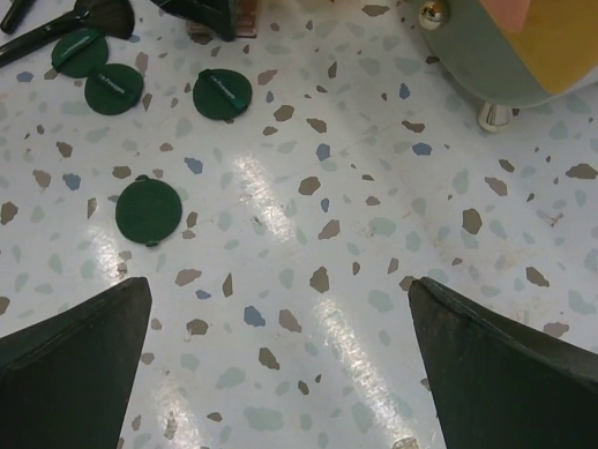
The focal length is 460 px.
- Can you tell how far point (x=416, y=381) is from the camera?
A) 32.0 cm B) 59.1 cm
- A)
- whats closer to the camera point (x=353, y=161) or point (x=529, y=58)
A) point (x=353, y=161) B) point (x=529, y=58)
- B)
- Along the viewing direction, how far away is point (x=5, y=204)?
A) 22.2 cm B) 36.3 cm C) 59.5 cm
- B)
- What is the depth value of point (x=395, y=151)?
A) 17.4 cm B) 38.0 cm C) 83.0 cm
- B)
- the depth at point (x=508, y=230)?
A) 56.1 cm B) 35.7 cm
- B)
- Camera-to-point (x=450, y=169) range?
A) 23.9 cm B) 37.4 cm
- B)
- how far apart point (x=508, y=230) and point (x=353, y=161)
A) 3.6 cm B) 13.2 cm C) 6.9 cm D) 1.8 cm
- B)
